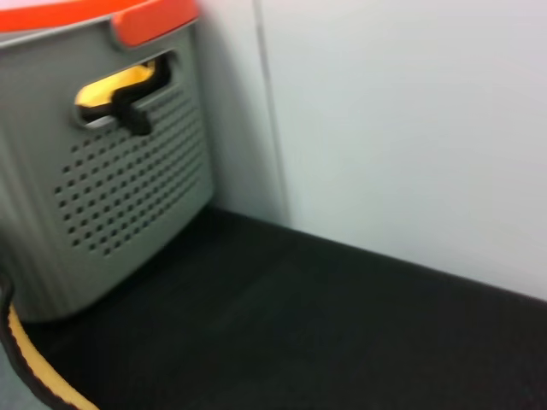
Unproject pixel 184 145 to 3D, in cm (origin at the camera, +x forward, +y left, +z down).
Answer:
(52.2, 9.6, -6.2)

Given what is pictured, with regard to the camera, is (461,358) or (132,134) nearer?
(461,358)

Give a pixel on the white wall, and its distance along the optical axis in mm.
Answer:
(410, 128), 418 mm

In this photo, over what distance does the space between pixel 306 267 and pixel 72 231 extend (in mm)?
199

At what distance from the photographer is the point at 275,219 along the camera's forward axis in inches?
22.31

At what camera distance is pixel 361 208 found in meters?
0.487

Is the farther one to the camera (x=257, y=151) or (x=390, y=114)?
(x=257, y=151)

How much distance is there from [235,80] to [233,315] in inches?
9.02

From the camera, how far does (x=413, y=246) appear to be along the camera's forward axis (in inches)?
18.55

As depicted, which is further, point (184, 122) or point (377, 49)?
point (184, 122)

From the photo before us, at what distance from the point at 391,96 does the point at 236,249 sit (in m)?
0.209

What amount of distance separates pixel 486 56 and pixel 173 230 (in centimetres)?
32.6

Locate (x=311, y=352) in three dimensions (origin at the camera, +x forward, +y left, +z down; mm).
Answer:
(372, -23, 105)

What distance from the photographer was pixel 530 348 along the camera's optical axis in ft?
1.152

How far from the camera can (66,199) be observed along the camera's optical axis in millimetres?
395

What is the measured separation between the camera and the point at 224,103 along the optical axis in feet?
1.736

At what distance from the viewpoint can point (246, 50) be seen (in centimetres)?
48.2

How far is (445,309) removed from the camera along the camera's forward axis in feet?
1.300
